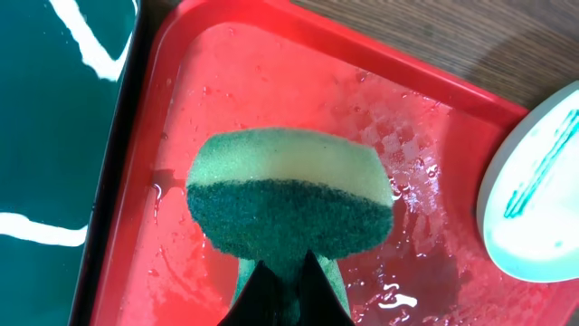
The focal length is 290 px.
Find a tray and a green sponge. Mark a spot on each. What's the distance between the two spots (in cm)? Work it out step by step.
Tray: pixel (258, 64), depth: about 17.5 cm
Green sponge: pixel (288, 186), depth: about 7.5 cm
Gap across the image: about 6.7 cm
Depth gap = 17.5 - 7.5 = 10.0 cm
Straight-line distance = sqrt(gap across the image^2 + depth gap^2) = sqrt(6.7^2 + 10.0^2) = 12.0 cm
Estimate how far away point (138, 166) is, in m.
0.169
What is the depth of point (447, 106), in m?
0.208
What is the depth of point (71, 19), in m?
0.148
